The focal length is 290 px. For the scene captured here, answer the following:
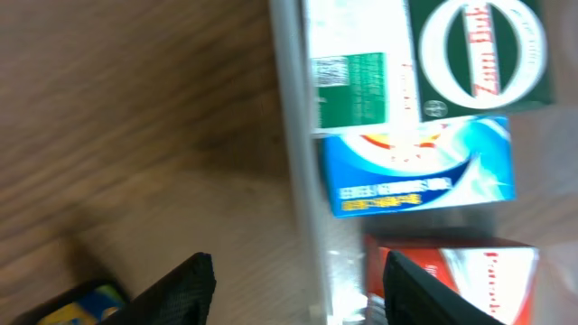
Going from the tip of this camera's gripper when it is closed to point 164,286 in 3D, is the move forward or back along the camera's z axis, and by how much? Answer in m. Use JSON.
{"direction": "back", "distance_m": 0.027}

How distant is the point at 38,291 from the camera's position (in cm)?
20.1

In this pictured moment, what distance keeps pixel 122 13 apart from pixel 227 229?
0.545 feet

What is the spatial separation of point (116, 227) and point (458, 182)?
21.8cm

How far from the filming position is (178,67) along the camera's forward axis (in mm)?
199

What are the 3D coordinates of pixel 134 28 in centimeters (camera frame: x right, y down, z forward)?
(-10.9, -9.3, 20.1)

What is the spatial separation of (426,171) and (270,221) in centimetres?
10.1

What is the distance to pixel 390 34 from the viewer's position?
0.482 feet

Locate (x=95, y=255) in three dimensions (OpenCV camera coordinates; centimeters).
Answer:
(-13.5, 6.3, 20.0)

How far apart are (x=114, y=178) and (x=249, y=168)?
0.309 ft

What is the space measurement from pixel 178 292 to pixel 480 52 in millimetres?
166

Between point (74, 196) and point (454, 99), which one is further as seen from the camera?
point (74, 196)

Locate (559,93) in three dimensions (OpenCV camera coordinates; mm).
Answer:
(175, -45, 190)

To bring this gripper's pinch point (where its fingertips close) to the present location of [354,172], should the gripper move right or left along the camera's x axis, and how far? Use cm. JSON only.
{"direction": "right", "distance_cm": 3.6}

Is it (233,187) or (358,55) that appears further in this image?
(233,187)

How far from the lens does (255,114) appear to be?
197 millimetres

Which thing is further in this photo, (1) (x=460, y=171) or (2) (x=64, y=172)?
(2) (x=64, y=172)

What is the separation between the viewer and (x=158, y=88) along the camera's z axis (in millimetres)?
200

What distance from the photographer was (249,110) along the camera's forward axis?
0.20m

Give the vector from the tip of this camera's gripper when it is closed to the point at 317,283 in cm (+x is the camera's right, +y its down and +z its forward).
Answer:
(1.8, 4.6, 9.8)

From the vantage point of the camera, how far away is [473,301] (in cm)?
15.6

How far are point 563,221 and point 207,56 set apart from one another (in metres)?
0.26

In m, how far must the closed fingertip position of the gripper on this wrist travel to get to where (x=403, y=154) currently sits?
0.10

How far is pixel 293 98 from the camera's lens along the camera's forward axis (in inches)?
7.72

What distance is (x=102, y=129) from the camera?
0.20 metres
